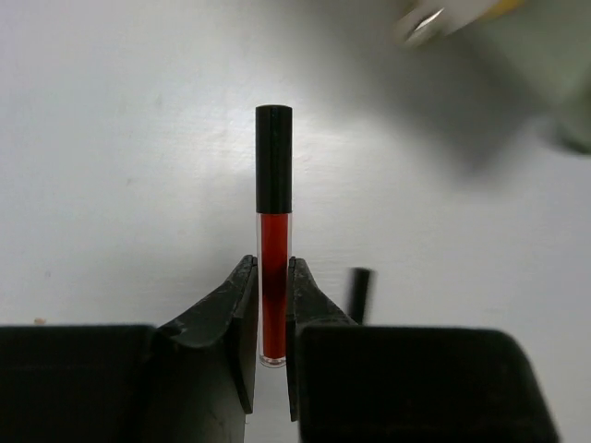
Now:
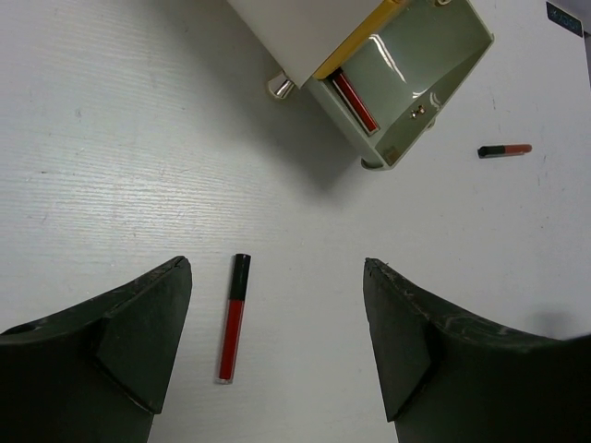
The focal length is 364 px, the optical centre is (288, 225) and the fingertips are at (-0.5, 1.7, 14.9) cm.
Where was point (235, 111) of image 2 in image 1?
[350, 71]
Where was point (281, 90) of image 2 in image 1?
[418, 31]
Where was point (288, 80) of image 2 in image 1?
[434, 15]
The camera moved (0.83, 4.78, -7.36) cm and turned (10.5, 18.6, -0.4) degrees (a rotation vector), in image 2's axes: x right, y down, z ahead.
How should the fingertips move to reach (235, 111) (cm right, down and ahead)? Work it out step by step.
Match in image 1: (350, 71)
Lens distortion: small
Without the rotation = (350, 71) rotated by (-10.5, -18.6, 0.4) degrees = (231, 145)
Parallax in y = 145 − 111 = 34 px
Pixels from centre = 145 − 225 = -80 px
Depth = (focal length × move down − pixels from centre × move ahead) ÷ parallax = (364 × 4.78 − (-80) × (-7.36)) ÷ 34 = (1739.92 − 588.8) ÷ 34 = 1151.12 ÷ 34 = 33.9 cm
Right of the camera = (x − centre x) × depth ÷ focal length = (235 − 288) × 33.9 ÷ 364 = -4.9 cm
Down from the camera = (y − centre y) × depth ÷ focal length = (111 − 225) × 33.9 ÷ 364 = -10.6 cm
Offset = (right, down, depth) − fingertips = (-4.9, -10.6, 33.9) − (-0.5, 1.7, 14.9) = (-4.4, -12.3, 19.0) cm
Would the fingertips close on that exact spot? no
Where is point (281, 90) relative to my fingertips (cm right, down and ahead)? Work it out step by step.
Match in image 1: (418, 31)
Lens distortion: small
Without the rotation = (418, 31) rotated by (-10.5, -18.6, 0.4) degrees = (291, 119)
Parallax in y = 119 − 90 = 29 px
Pixels from centre = 119 − 225 = -106 px
Depth = (focal length × move down − pixels from centre × move ahead) ÷ parallax = (364 × 4.78 − (-106) × (-7.36)) ÷ 29 = (1739.92 − 780.16) ÷ 29 = 959.76 ÷ 29 = 33.1 cm
Right of the camera = (x − centre x) × depth ÷ focal length = (281 − 288) × 33.1 ÷ 364 = -0.6 cm
Down from the camera = (y − centre y) × depth ÷ focal length = (90 − 225) × 33.1 ÷ 364 = -12.3 cm
Offset = (right, down, depth) − fingertips = (-0.6, -12.3, 33.1) − (-0.5, 1.7, 14.9) = (-0.1, -14.0, 18.2) cm
Would the fingertips close on that exact spot? no
